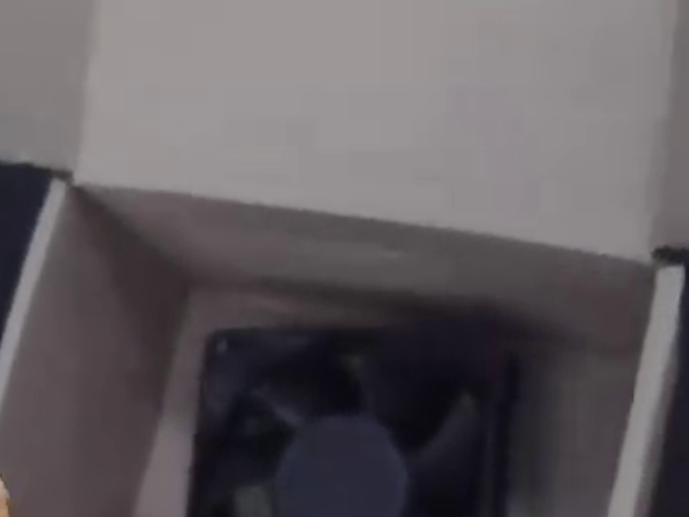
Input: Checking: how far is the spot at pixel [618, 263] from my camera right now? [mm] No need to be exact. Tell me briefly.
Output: It's about 251 millimetres away.
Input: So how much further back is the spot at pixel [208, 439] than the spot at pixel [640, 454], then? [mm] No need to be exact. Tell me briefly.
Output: It's 89 millimetres farther away.
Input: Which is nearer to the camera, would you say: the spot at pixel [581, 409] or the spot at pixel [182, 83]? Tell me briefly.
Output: the spot at pixel [182, 83]
